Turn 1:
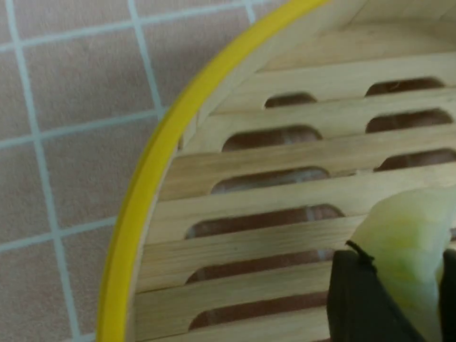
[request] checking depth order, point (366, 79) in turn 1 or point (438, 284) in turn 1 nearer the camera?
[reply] point (438, 284) in turn 1
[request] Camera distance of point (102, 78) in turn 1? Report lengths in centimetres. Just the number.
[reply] 19
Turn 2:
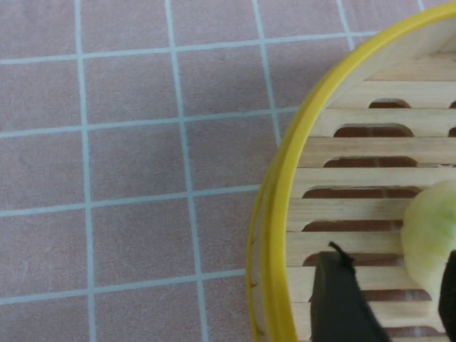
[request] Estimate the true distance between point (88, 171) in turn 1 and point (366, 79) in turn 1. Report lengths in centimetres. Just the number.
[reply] 11
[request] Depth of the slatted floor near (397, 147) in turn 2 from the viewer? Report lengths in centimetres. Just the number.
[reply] 19
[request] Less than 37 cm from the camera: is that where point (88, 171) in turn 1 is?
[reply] yes
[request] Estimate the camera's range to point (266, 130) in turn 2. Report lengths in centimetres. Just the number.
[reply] 22
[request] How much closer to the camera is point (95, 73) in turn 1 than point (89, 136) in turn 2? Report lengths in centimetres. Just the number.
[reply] 3
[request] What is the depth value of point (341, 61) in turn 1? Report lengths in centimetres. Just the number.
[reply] 16
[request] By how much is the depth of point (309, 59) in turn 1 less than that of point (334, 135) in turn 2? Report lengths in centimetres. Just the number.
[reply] 5
